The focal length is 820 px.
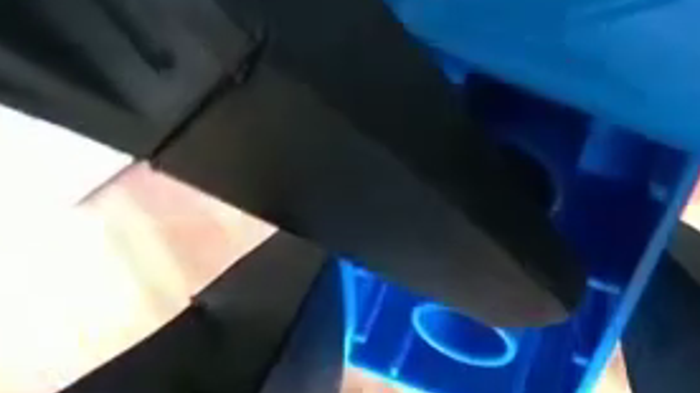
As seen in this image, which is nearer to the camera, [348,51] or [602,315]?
[348,51]

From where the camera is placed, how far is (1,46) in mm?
68

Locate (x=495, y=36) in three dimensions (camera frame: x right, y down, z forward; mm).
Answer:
(13, -14, 71)

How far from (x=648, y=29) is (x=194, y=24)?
0.132ft

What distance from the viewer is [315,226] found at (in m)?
0.077

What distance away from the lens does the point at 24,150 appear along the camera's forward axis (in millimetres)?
359

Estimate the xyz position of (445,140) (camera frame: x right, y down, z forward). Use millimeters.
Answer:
(8, -5, 69)

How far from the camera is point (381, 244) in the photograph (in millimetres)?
77

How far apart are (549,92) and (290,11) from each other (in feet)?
0.076

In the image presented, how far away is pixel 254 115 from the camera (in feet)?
0.219

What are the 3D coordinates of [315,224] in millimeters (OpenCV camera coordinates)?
(-3, 2, 77)

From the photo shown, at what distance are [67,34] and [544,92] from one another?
0.131ft

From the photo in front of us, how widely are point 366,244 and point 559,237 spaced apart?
0.018 metres

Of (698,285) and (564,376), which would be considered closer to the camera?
(698,285)

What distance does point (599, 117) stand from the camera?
6.8cm

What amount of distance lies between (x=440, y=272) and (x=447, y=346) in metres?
0.027

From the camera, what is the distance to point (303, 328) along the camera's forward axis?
0.080 metres

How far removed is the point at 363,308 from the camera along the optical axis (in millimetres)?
106

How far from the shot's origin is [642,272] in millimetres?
84

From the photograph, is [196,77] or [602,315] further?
[602,315]

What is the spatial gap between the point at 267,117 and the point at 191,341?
0.064ft
